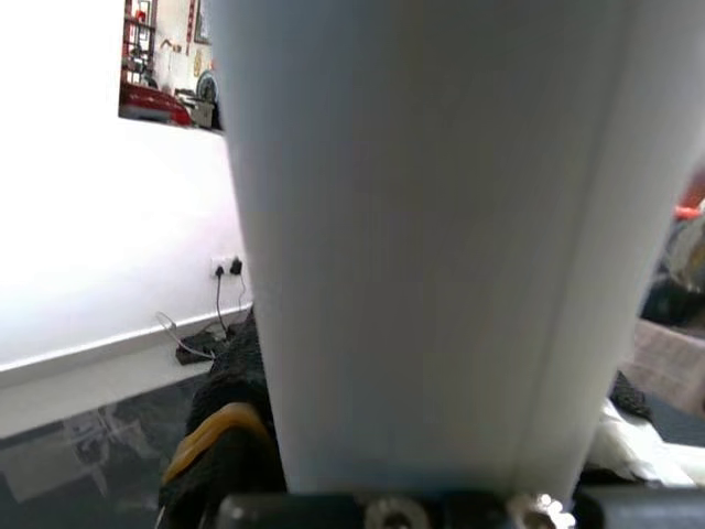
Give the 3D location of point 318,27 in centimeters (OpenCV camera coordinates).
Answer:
(-0.3, -2.3, 4.4)

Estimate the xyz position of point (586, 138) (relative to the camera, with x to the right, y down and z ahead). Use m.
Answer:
(0.023, -0.012, 0.044)

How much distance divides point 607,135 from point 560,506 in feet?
0.161

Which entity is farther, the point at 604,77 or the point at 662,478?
the point at 662,478

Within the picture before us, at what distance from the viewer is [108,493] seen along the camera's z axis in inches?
12.76

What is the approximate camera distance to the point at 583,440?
0.067 m

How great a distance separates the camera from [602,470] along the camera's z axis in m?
0.073

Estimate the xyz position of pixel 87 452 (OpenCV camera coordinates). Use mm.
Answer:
(-207, 148, 351)

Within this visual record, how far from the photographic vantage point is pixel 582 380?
6.0 centimetres

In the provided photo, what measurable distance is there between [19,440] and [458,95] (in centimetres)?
42.6

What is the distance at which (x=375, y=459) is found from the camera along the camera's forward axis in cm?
6.5

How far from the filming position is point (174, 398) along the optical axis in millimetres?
438

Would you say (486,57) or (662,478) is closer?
(486,57)

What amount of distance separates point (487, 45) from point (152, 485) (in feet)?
1.282

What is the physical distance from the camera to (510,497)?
6.4 centimetres

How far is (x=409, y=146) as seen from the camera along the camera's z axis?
0.046 meters

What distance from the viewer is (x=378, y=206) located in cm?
4.9

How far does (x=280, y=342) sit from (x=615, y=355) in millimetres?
47

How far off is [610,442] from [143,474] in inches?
14.43
